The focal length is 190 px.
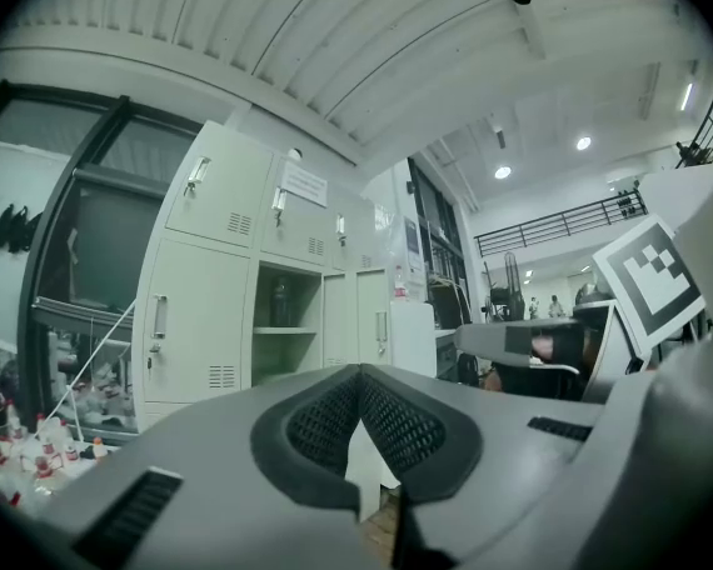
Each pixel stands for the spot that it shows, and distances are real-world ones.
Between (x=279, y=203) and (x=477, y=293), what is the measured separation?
5717 millimetres

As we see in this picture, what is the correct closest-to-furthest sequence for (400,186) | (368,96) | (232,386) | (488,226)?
(232,386) < (368,96) < (400,186) < (488,226)

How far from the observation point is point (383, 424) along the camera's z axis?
0.279 ft

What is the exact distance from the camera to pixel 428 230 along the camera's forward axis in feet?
11.618

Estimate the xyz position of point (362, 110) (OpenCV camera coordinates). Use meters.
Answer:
(0.048, -1.657, 1.387)

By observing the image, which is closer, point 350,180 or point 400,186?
point 350,180

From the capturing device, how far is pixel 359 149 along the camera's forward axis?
1778 millimetres

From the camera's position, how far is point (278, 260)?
0.629 meters

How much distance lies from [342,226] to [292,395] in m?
0.862

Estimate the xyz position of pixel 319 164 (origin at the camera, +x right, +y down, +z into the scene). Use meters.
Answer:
(-0.340, -1.093, 1.510)

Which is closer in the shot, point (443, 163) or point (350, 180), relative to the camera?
point (350, 180)

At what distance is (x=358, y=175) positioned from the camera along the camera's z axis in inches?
74.25

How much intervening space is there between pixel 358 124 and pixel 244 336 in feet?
6.871

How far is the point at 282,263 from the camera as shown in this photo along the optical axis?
2.091ft

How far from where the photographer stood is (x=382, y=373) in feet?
0.322

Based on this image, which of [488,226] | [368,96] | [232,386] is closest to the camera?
[232,386]

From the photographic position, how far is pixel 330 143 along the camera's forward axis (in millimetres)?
1555

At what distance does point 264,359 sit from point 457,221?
6.645 meters

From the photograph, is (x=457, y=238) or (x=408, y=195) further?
(x=457, y=238)

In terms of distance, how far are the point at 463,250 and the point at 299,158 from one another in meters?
5.924

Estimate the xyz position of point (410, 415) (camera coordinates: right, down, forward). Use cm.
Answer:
(2.2, 5.5, 6.9)

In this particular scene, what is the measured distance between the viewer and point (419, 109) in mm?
1270

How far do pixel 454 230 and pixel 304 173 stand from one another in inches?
232.38
